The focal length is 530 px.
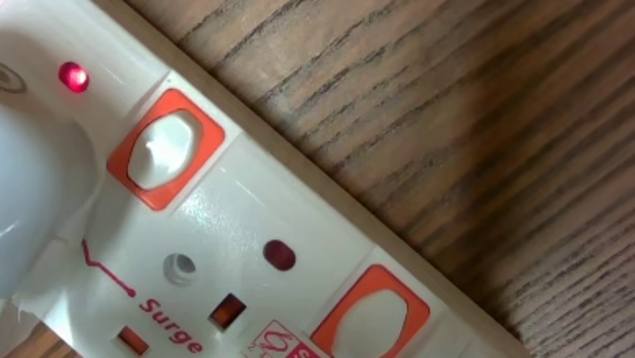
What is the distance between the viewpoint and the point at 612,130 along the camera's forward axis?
116 mm

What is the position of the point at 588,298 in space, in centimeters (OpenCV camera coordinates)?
(6.0, 2.7, 12.4)

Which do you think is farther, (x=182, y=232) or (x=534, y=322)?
(x=534, y=322)

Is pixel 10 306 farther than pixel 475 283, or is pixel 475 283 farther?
pixel 475 283

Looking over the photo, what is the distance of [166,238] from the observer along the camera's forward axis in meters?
0.107

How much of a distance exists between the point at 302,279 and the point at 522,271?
0.053m

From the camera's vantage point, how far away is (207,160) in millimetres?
106

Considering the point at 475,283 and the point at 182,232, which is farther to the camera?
the point at 475,283

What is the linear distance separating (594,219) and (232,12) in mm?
92

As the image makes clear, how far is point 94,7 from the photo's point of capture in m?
0.105

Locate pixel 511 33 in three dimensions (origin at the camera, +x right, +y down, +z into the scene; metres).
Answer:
(0.039, -0.030, 0.115)

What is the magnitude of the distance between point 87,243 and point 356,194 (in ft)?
0.201

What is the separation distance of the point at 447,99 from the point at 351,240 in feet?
0.125

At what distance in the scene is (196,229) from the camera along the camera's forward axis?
10.6 cm

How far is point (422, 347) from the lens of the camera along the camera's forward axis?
10.7cm

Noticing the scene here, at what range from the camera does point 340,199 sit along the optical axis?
11.6 centimetres

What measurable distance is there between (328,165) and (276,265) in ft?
0.099

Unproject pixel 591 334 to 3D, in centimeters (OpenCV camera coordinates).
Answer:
(6.2, 3.5, 12.6)

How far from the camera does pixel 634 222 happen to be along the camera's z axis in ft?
0.392

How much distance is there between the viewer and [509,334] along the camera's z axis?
0.126 m

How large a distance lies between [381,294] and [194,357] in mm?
42
